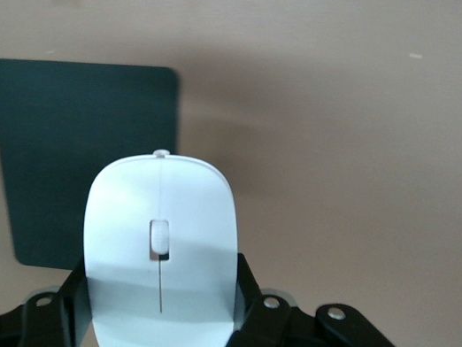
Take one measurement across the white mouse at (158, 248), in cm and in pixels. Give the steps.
True size ≈ 6.0 cm
Endpoints: (84, 248), (236, 248)
Size in pixels = 236 − 84 = 152 px
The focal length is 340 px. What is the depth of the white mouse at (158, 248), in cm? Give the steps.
Distance = focal length × true size ÷ size in pixels = 340 × 6.0 ÷ 152 = 13.4 cm
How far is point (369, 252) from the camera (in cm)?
30.8
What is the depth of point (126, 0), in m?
0.26
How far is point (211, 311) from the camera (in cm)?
14.1
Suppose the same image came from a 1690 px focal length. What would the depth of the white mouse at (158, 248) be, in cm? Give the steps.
Distance = focal length × true size ÷ size in pixels = 1690 × 6.0 ÷ 152 = 66.7 cm
